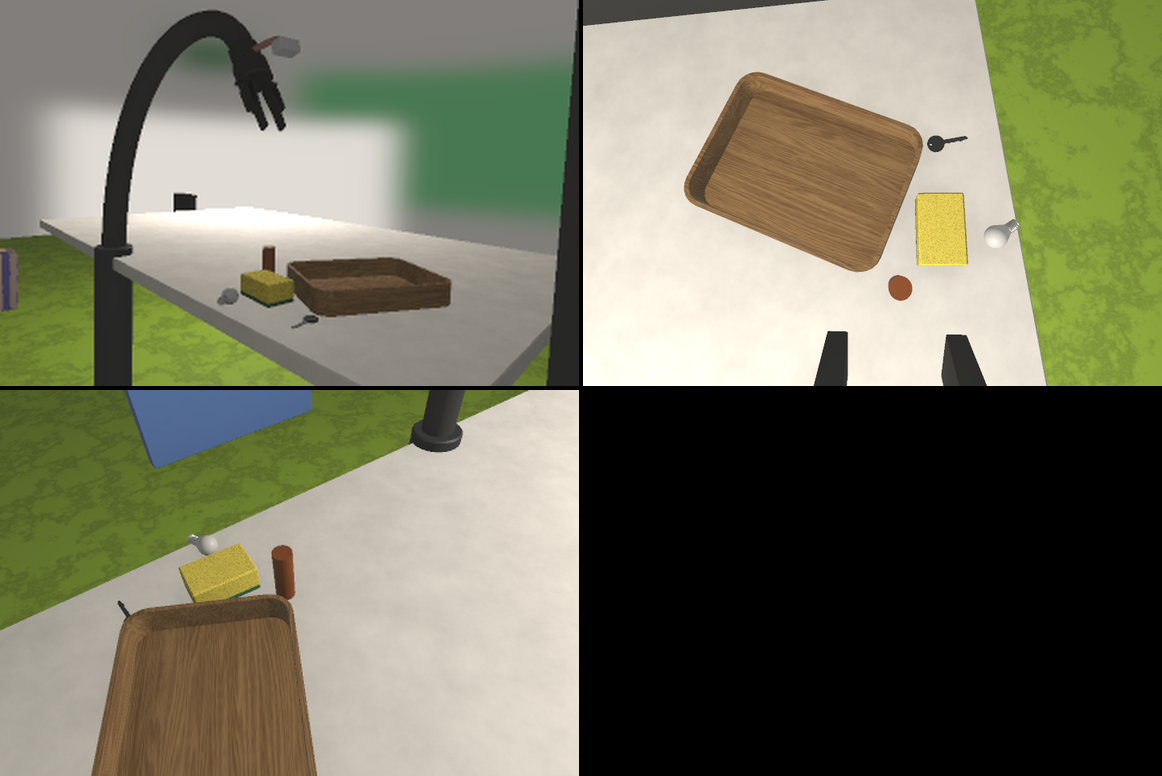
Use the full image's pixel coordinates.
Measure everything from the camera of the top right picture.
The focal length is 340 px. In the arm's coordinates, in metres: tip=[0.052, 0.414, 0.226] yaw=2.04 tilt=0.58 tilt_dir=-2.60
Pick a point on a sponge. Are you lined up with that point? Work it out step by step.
Sponge: at (941, 230)
Where the gripper would land: (888, 295)
Gap right in the picture: about 0.061 m
Gap up in the picture: about 0.080 m
Picture right, in the arm's axes = (cos(yaw), sin(yaw)) = (cos(2.04), sin(2.04)) = (-0.452, 0.892)
Picture up, in the arm's axes = (-sin(yaw), cos(yaw)) = (-0.892, -0.452)
Move = gap right * picture right + gap up * picture up = 0.061 * (-0.452, 0.892) + 0.080 * (-0.892, -0.452) = (-0.099, 0.018) m
Target = tip + move = (0.052, 0.414) + (-0.099, 0.018) = (-0.047, 0.432) m
Length of the move = sqrt((-0.099)^2 + 0.018^2) = 0.101 m
Lined up (within 0.02 m)? 0.101 >= 0.02, so no
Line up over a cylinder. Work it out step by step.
Cylinder: at (900, 287)
Where the gripper would land: (888, 295)
Gap right in the picture: about 0.011 m
Gap up in the picture: about 0.013 m
Picture right, in the arm's axes = (cos(yaw), sin(yaw)) = (cos(2.04), sin(2.04)) = (-0.452, 0.892)
Picture up, in the arm's axes = (-sin(yaw), cos(yaw)) = (-0.892, -0.452)
Move = gap right * picture right + gap up * picture up = 0.011 * (-0.452, 0.892) + 0.013 * (-0.892, -0.452) = (-0.017, 0.004) m
Target = tip + move = (0.052, 0.414) + (-0.017, 0.004) = (0.035, 0.418) m
Length of the move = sqrt((-0.017)^2 + 0.004^2) = 0.017 m
Already lined up (within 0.02 m)? 0.017 < 0.02, so yes
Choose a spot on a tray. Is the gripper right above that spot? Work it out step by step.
Tray: at (807, 170)
Where the gripper would land: (888, 295)
Gap right in the picture: about -0.115 m
Gap up in the picture: about 0.160 m
Picture right, in the arm's axes = (cos(yaw), sin(yaw)) = (cos(2.04), sin(2.04)) = (-0.452, 0.892)
Picture up, in the arm's axes = (-sin(yaw), cos(yaw)) = (-0.892, -0.452)
Move = gap right * picture right + gap up * picture up = -0.115 * (-0.452, 0.892) + 0.160 * (-0.892, -0.452) = (-0.091, -0.175) m
Target = tip + move = (0.052, 0.414) + (-0.091, -0.175) = (-0.039, 0.239) m
Length of the move = sqrt((-0.091)^2 + (-0.175)^2) = 0.197 m
Lined up (within 0.02 m)? 0.197 >= 0.02, so no
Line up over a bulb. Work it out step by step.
Bulb: at (999, 233)
Where the gripper would land: (888, 295)
Gap right in the picture: about 0.133 m
Gap up in the picture: about 0.078 m
Picture right, in the arm's axes = (cos(yaw), sin(yaw)) = (cos(2.04), sin(2.04)) = (-0.452, 0.892)
Picture up, in the arm's axes = (-sin(yaw), cos(yaw)) = (-0.892, -0.452)
Move = gap right * picture right + gap up * picture up = 0.133 * (-0.452, 0.892) + 0.078 * (-0.892, -0.452) = (-0.130, 0.083) m
Target = tip + move = (0.052, 0.414) + (-0.130, 0.083) = (-0.078, 0.497) m
Length of the move = sqrt((-0.130)^2 + 0.083^2) = 0.154 m
Already lined up (within 0.02 m)? 0.154 >= 0.02, so no
